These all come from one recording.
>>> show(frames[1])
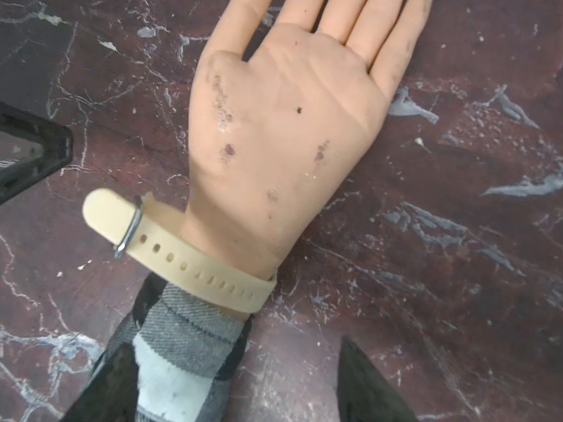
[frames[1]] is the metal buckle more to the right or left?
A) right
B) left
B
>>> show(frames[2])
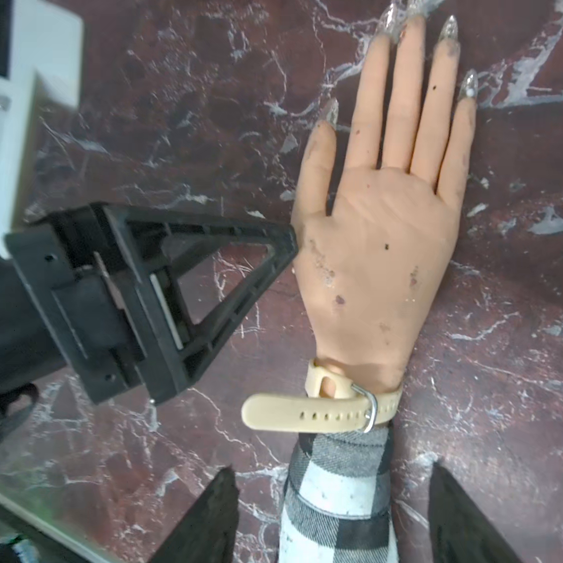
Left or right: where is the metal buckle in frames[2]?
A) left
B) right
B
